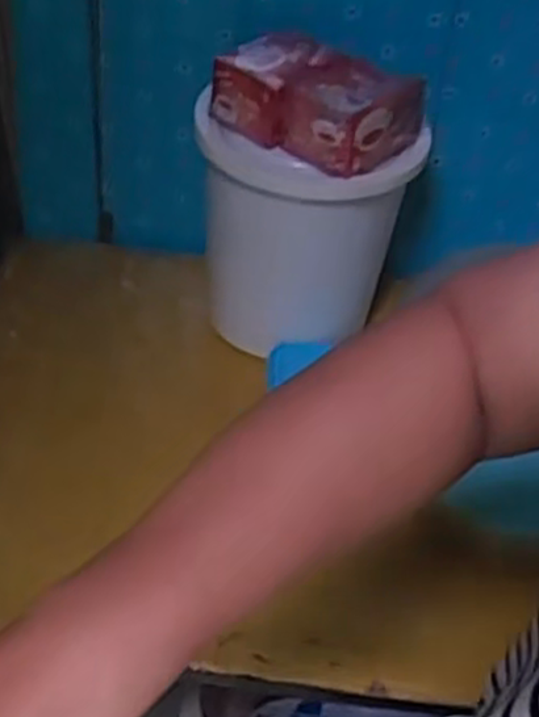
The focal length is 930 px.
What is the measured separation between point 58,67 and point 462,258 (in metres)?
0.557

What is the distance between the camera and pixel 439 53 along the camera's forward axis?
1.042m

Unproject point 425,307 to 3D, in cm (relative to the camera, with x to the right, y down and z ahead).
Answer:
(6.7, -2.2, 40.5)

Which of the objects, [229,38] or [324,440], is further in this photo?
[229,38]

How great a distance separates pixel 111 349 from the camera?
1084 mm

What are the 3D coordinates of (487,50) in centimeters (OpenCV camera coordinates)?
(24.1, -34.3, 105.1)

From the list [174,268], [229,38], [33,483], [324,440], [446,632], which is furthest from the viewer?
[174,268]

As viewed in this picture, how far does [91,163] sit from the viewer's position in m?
1.216

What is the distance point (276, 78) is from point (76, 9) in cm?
35.7

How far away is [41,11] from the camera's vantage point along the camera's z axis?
1.117 meters

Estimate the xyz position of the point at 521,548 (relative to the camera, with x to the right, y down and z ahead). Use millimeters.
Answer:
(217, 164, 820)

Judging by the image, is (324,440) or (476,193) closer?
(324,440)

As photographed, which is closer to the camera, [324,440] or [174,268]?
[324,440]

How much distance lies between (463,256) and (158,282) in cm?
36.5

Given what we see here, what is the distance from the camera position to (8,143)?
1.189 meters

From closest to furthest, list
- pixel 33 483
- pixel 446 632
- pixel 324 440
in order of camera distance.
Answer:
pixel 324 440 → pixel 446 632 → pixel 33 483

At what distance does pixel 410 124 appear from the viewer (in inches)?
35.79

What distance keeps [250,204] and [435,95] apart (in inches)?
11.93

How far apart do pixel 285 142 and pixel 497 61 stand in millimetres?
308

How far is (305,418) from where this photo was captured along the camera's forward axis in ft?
1.240

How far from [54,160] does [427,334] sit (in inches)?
36.02

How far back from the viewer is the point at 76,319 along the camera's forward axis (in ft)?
3.561

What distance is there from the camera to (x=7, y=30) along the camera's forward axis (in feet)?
3.711
